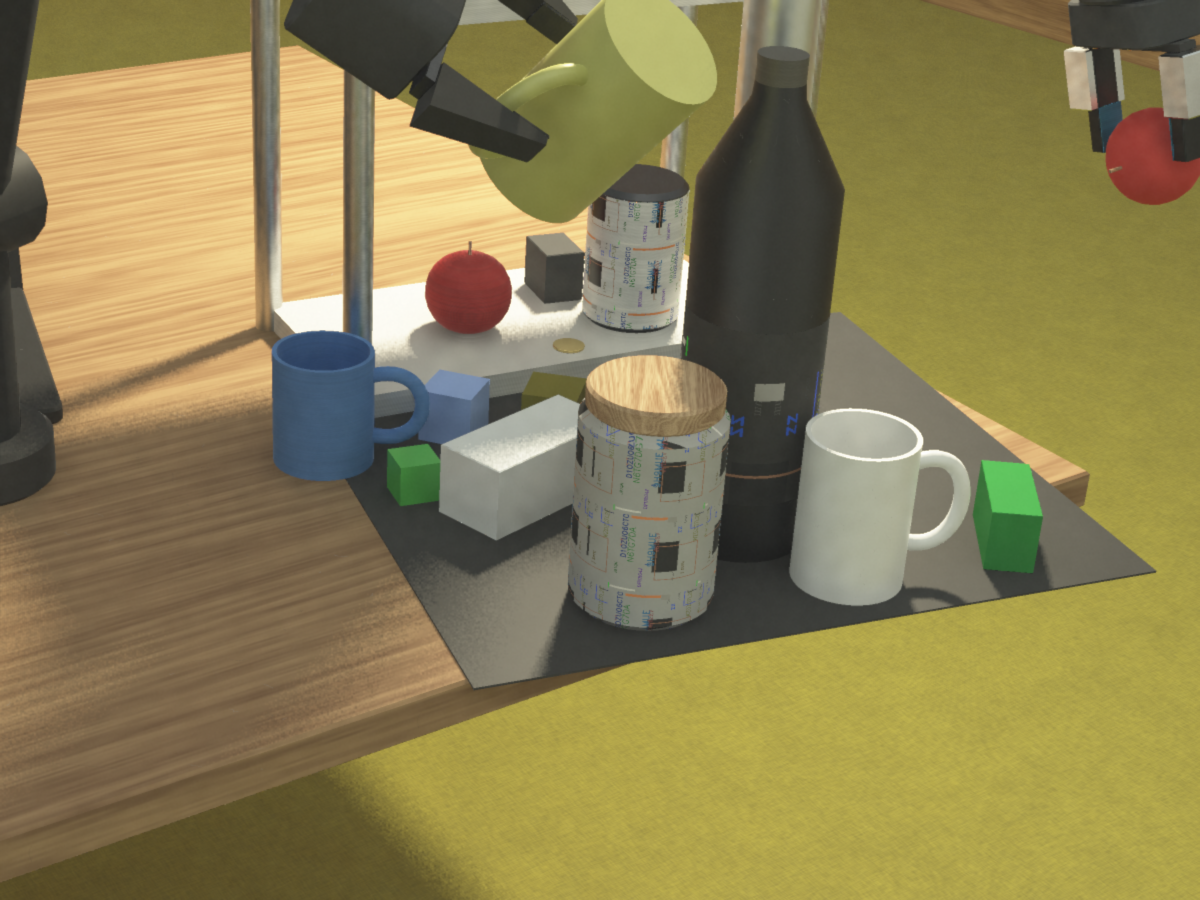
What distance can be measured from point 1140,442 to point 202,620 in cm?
210.2

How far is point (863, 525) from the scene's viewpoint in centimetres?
121.5

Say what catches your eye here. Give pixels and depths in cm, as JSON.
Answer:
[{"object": "coin", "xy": [568, 345], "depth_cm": 150.8}, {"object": "block", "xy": [511, 469], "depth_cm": 127.0}]

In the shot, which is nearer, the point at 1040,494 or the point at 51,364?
the point at 1040,494

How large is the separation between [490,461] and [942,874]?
1.01m

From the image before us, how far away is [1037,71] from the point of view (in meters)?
4.74

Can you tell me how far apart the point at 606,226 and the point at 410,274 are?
0.23 metres

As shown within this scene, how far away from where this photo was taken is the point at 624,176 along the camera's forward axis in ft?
4.99

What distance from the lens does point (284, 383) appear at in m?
1.32

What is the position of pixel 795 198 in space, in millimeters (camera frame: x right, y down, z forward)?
(112, -144, 1174)

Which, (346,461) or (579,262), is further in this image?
(579,262)

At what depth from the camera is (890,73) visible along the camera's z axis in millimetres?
4652

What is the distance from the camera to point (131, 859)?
2.03 m

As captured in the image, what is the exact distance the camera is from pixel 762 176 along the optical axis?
1173 millimetres

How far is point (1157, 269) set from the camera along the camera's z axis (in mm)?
3652

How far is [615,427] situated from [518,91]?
0.795 ft

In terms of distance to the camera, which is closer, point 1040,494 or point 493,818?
point 1040,494

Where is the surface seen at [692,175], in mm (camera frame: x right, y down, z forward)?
(178, -527, 3951)
